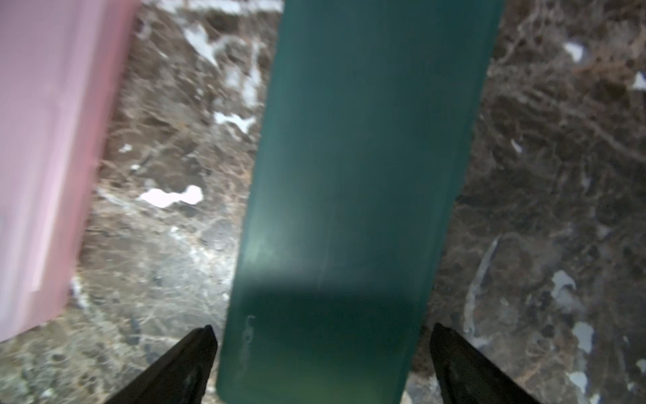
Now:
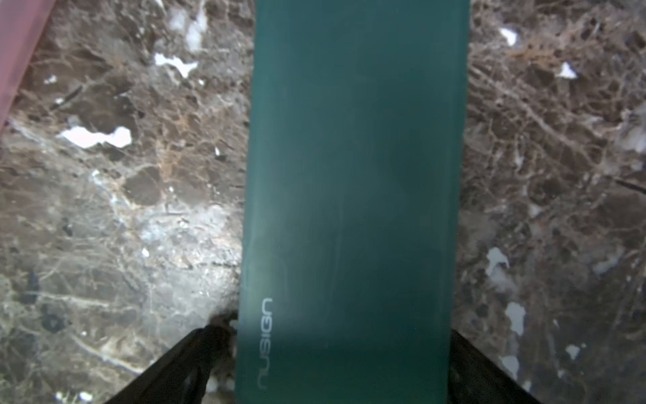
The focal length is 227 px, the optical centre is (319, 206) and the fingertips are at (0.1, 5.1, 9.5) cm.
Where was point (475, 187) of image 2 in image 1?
[539, 213]
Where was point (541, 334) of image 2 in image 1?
[610, 351]
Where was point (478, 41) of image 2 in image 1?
[539, 61]
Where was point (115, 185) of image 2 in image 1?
[193, 238]
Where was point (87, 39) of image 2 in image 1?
[152, 106]
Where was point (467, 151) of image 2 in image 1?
[530, 177]
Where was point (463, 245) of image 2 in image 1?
[527, 270]
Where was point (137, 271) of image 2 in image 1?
[220, 313]
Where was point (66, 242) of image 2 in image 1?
[157, 291]
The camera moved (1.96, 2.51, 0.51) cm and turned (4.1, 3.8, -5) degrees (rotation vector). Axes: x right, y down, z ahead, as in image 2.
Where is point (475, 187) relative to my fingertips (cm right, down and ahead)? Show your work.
In image 1: (539, 213)
Lens distortion: small
Corrected for the turn = (539, 213) rotated by (-4.1, -3.8, 5) degrees = (511, 246)
Shift in y = 246 − 187 = 59 px
Pixels from centre = 246 − 206 = 40 px
Depth = (focal length × move down − pixels from centre × move ahead) / shift = (227 × 2.51 − 40 × 0.51) / 59 = (569.77 − 20.4) / 59 = 549.37 / 59 = 9.3 cm
Right of the camera = (x − centre x) × depth / focal length = (475 − 319) × 9.3 / 227 = 6.4 cm
Down from the camera = (y − centre y) × depth / focal length = (187 − 206) × 9.3 / 227 = -0.8 cm
From the fingertips = (right, down, depth) − fingertips = (6.4, -0.8, 9.3) − (0.1, 5.1, 9.5) = (6.3, -5.9, -0.2) cm
Is that point where the fingertips would close? no
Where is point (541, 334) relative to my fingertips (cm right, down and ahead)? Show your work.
In image 1: (610, 351)
Lens distortion: small
Corrected for the turn = (610, 351) rotated by (-4.1, -3.8, 5) degrees = (573, 386)
Shift in y = 386 − 334 = 52 px
Pixels from centre = 386 − 206 = 180 px
Depth = (focal length × move down − pixels from centre × move ahead) / shift = (227 × 2.51 − 180 × 0.51) / 52 = (569.77 − 91.8) / 52 = 477.97 / 52 = 9.2 cm
Right of the camera ≈ 9.0 cm
Down from the camera ≈ 4.9 cm
From the fingertips = (right, down, depth) − fingertips = (9.0, 4.9, 9.2) − (0.1, 5.1, 9.5) = (8.9, -0.2, -0.3) cm
Is that point where the fingertips would close? no
